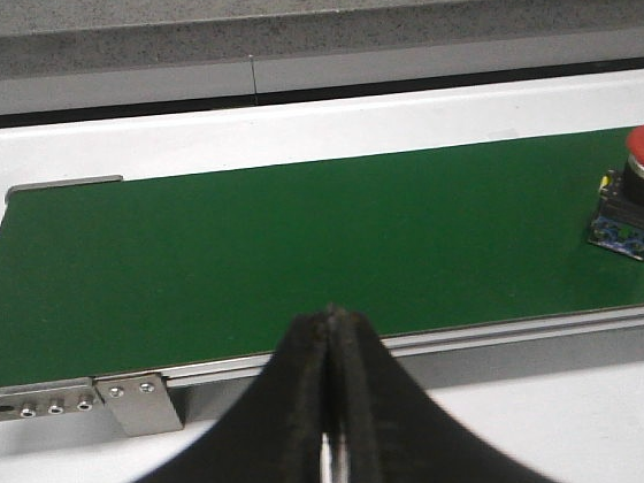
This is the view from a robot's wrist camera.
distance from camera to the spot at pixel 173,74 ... 52.0 centimetres
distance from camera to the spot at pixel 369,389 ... 8.3 centimetres
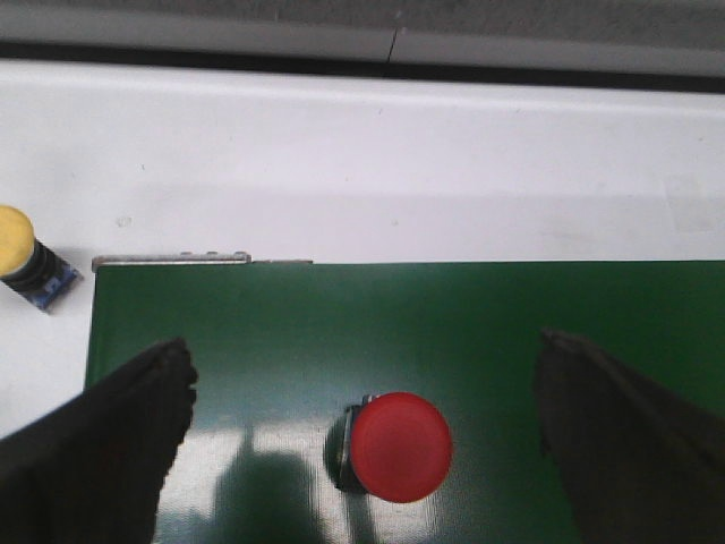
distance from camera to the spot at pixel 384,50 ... 40.0 centimetres
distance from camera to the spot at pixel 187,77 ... 40.0 centimetres
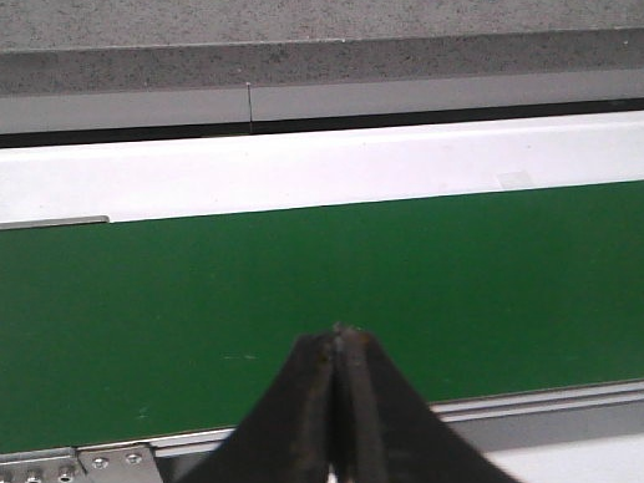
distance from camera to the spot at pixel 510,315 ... 34.9 centimetres
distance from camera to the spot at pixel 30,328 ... 34.0 centimetres
